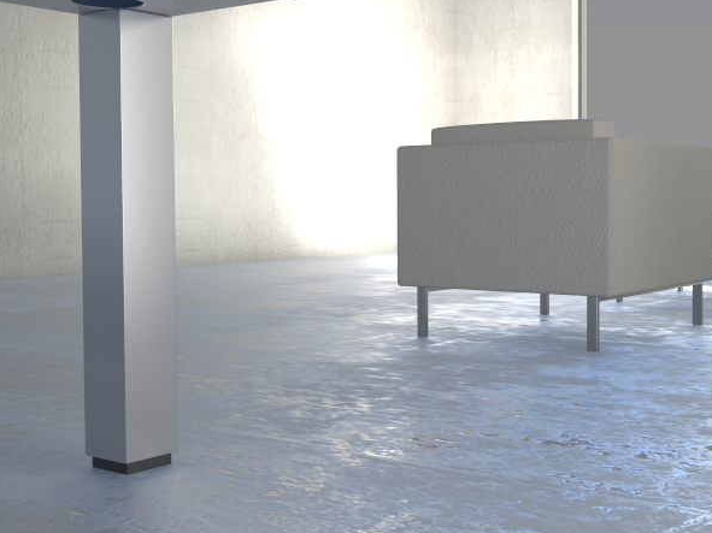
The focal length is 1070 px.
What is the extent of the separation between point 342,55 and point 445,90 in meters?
1.38

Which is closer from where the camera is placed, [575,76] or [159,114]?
[159,114]

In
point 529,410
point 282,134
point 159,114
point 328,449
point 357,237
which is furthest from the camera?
point 357,237

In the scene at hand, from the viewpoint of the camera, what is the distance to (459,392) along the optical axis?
2.34 meters

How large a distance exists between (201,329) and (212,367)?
2.79ft

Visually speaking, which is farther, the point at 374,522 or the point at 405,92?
the point at 405,92

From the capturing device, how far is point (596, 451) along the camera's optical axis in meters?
1.77

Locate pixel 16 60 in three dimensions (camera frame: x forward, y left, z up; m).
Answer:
(6.16, 1.91, 1.16)

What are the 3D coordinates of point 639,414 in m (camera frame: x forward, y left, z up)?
(2.07, -0.56, -0.29)

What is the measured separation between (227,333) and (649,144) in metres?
1.45

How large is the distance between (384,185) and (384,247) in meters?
0.50

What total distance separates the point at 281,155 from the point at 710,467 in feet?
20.8

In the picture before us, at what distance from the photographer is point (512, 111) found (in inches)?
356

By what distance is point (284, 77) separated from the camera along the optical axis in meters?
7.80

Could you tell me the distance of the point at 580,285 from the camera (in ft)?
9.65

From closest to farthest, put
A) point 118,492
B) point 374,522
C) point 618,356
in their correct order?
point 374,522 → point 118,492 → point 618,356

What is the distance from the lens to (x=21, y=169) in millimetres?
6211

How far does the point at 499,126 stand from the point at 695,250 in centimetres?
76

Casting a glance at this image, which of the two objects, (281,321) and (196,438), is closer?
(196,438)

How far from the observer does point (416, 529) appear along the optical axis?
4.52 ft

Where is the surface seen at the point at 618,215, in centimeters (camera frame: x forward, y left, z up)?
(290, -72, 14)

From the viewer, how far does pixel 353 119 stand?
840 centimetres

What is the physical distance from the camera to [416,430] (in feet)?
6.47
